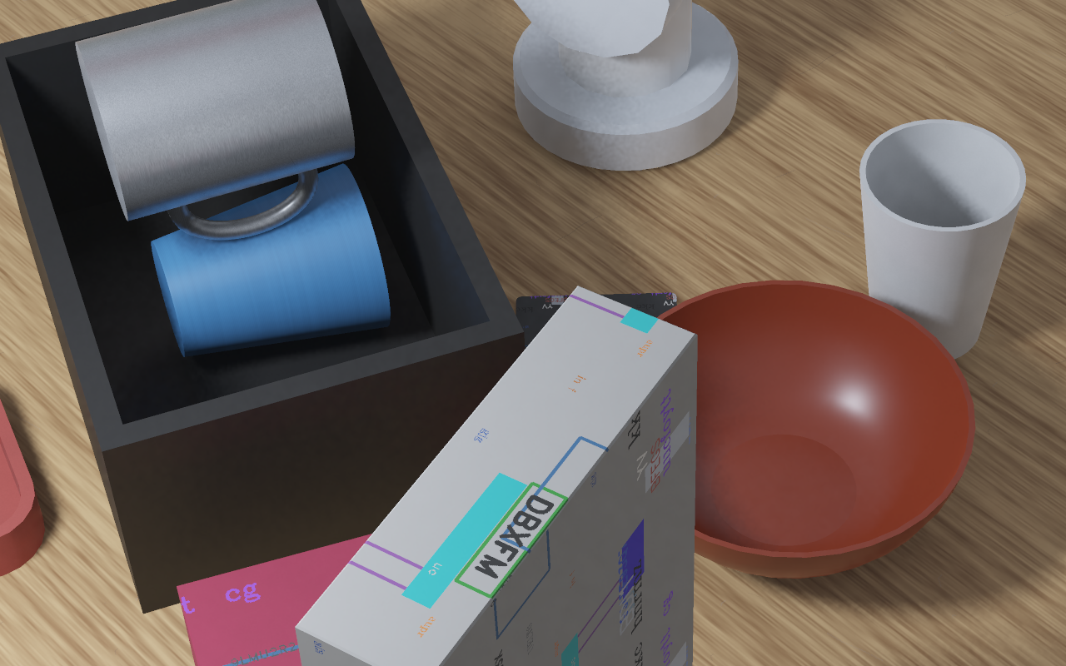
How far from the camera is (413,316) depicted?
1309 mm

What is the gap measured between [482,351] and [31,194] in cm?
25.0

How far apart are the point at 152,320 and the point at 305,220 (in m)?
0.12

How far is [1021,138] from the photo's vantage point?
4.565 feet

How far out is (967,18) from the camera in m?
1.47

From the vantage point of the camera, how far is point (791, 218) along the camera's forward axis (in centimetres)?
135.4

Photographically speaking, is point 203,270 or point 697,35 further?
point 697,35

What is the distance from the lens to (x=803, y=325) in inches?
48.93

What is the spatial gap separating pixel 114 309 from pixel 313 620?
0.54 m

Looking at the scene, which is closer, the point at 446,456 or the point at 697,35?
the point at 446,456

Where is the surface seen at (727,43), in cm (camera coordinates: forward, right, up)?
(140.4, 11.1, 16.6)

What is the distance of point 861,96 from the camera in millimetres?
1421

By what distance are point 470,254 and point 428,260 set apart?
8.6 cm

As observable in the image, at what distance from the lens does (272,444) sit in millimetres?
1131

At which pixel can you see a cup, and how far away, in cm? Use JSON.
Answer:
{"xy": [940, 194], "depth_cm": 127.1}

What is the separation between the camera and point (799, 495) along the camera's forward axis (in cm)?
121.3

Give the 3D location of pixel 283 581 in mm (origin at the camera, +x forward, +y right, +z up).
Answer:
(1097, -111, -111)

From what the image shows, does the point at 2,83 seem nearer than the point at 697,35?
Yes
